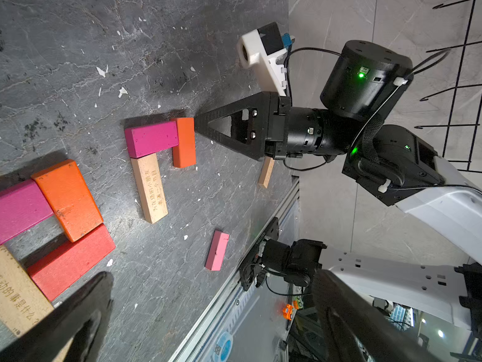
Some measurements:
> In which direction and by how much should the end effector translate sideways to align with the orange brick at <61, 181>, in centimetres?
11.9 centimetres to the left
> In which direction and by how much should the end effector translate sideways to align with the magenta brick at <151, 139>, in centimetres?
6.7 centimetres to the left
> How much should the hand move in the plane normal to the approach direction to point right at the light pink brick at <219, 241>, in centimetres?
1.1 centimetres to the right and 17.4 centimetres down
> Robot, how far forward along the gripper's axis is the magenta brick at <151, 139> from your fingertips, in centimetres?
15.1 centimetres
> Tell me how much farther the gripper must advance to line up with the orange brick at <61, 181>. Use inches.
3.1 inches
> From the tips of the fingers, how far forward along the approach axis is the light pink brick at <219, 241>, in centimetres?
20.0 centimetres
